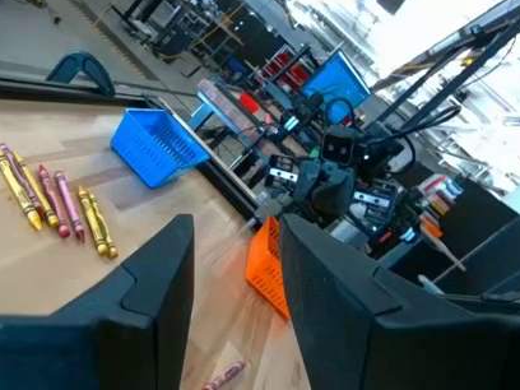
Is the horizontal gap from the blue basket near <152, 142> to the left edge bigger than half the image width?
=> no
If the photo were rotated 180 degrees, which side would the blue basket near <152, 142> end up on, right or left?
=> right
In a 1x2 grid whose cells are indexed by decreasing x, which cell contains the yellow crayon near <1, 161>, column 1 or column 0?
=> column 1
